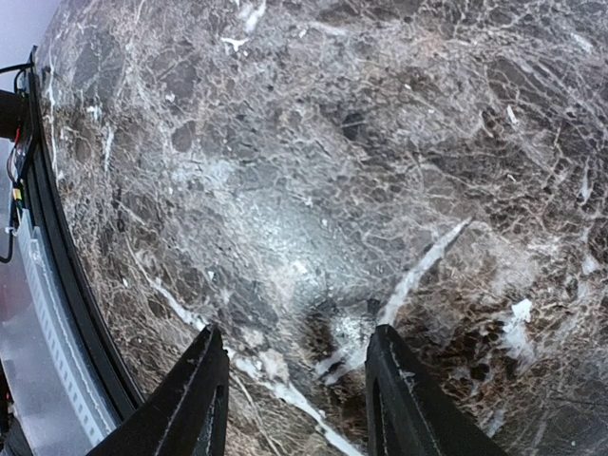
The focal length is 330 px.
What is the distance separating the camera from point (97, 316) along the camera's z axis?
7.33 inches

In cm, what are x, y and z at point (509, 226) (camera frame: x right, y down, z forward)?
(6.1, -0.1, 7.9)

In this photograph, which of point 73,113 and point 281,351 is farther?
point 73,113

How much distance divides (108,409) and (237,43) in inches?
9.60

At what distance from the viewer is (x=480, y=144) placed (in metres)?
0.08

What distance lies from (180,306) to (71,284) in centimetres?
13.6

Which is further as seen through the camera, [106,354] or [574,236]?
[106,354]

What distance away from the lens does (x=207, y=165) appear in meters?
0.14

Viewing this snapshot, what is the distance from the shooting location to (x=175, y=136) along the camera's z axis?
0.15 metres

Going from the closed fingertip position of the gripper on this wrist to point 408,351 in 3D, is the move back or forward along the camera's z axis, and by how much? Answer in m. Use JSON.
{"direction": "back", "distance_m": 0.017}

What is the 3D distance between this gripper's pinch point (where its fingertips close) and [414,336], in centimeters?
3.8

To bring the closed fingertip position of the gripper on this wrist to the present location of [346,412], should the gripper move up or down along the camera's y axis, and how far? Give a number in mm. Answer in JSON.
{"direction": "down", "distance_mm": 35}

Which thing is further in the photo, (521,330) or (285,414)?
(285,414)

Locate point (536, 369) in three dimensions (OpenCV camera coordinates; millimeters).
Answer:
(72, 41, 72)

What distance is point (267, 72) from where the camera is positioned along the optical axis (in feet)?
0.40

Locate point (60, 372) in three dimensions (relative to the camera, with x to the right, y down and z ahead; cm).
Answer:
(-21.4, 13.1, 22.4)

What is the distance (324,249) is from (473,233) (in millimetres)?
48

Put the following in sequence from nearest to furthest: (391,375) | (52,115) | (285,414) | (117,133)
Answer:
(391,375) → (285,414) → (117,133) → (52,115)

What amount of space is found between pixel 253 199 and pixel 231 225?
0.01 m

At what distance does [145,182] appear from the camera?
15.9 centimetres

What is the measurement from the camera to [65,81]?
0.25 m

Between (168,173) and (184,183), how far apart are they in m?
0.01

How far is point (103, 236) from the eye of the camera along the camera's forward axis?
182 millimetres

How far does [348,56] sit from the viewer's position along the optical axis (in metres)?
0.10

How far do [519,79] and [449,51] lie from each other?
2.4cm

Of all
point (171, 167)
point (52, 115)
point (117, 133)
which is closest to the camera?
point (171, 167)

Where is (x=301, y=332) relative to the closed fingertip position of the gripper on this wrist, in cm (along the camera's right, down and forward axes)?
(0.1, 0.6, 3.0)
